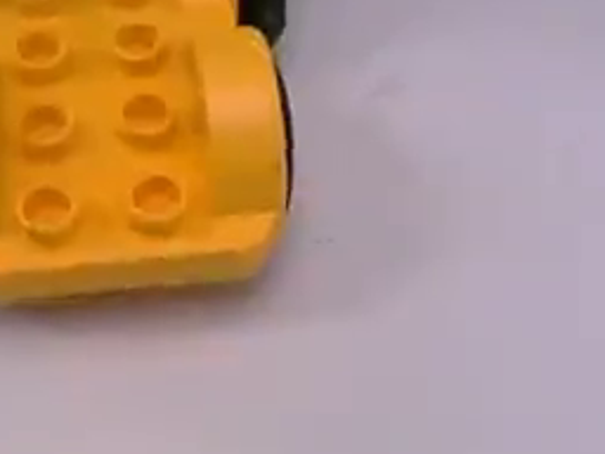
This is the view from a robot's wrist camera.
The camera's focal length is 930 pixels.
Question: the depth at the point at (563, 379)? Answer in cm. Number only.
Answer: 15.5

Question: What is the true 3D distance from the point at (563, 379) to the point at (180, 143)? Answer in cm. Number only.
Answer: 7.1

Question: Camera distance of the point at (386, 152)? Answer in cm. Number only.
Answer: 17.7

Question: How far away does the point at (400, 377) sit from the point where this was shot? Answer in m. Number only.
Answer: 0.152

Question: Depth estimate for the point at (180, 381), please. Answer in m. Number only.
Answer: 0.146

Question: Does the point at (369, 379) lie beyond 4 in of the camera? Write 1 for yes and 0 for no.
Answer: 1

